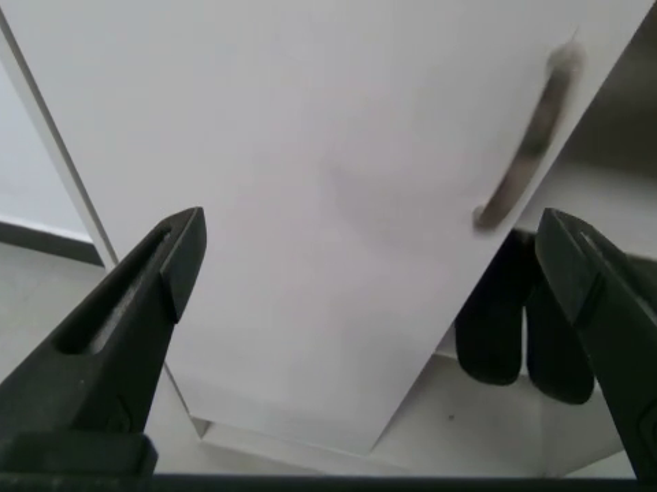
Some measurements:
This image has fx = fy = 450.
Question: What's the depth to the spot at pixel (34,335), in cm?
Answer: Somewhere near 72.0 centimeters.

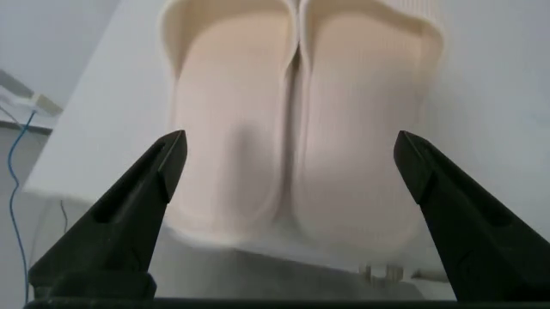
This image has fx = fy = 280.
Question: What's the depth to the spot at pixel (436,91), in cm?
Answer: Somewhere near 21.5 centimeters.

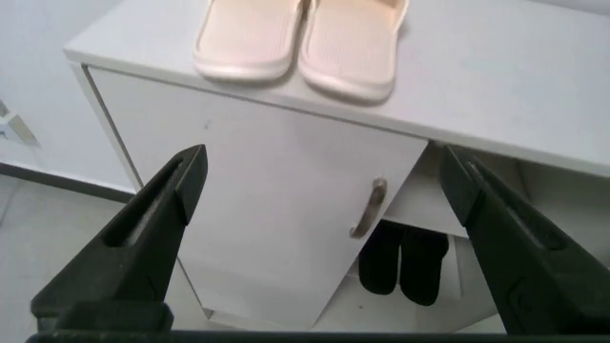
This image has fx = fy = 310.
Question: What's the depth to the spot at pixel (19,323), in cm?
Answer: Somewhere near 69.0 centimeters.

